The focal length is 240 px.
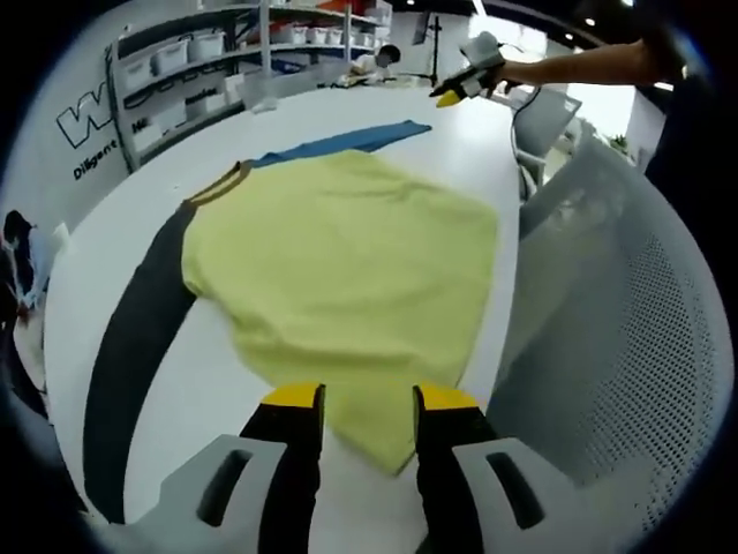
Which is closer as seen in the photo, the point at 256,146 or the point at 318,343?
the point at 318,343

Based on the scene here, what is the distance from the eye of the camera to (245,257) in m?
0.219

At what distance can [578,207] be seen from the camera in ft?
0.686

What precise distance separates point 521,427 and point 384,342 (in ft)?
0.385

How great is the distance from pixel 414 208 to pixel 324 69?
11.159 feet

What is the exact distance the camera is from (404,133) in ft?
1.563

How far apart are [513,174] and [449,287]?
33.0 cm

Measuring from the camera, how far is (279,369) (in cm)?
15.3

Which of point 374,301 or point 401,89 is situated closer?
point 374,301

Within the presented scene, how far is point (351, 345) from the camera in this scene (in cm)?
16.7

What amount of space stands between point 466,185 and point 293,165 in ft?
0.898

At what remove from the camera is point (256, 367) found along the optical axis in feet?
0.499

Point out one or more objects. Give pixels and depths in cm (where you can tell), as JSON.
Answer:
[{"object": "black sleeve", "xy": [133, 346]}, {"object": "white mesh chair", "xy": [623, 346]}, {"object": "white table", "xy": [127, 219]}, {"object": "blue sleeve", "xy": [334, 142], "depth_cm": 42.8}]

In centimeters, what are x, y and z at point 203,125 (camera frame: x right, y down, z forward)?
(-176.6, -156.4, 170.9)

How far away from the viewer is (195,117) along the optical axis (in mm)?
1498

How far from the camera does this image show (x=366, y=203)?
28.3 cm

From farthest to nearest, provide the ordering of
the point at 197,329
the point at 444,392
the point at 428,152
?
the point at 428,152 > the point at 197,329 > the point at 444,392

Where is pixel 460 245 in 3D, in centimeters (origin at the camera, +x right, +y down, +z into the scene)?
(8.9, -3.2, 24.0)
